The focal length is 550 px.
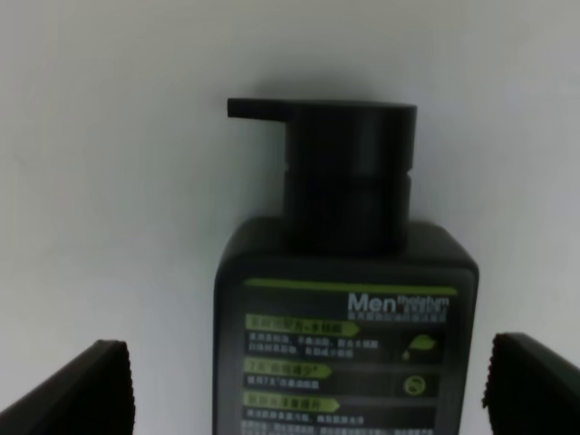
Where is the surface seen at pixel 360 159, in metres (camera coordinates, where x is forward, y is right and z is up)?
(0.128, 0.015, 0.014)

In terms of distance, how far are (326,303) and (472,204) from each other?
0.058 m

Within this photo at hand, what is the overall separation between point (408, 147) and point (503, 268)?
5.8 centimetres

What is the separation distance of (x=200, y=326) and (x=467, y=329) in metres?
0.082

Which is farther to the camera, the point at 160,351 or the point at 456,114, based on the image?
the point at 160,351

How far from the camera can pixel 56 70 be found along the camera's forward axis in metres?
0.150

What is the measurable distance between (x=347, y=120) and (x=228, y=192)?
0.049 m

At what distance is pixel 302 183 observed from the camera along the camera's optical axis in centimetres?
13.4

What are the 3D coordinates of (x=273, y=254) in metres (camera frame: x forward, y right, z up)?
(0.133, -0.005, -0.008)

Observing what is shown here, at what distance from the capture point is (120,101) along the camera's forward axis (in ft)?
0.502

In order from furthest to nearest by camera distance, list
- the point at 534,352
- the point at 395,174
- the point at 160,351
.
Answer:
the point at 160,351, the point at 395,174, the point at 534,352

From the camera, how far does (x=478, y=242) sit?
164mm

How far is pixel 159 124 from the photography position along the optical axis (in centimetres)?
15.5

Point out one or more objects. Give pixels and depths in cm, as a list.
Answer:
- bottle [344, 344]: 13.4 cm

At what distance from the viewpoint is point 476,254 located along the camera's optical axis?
6.51 inches

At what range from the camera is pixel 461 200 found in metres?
0.160

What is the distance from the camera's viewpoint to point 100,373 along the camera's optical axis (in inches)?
4.09

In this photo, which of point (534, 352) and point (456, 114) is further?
point (456, 114)
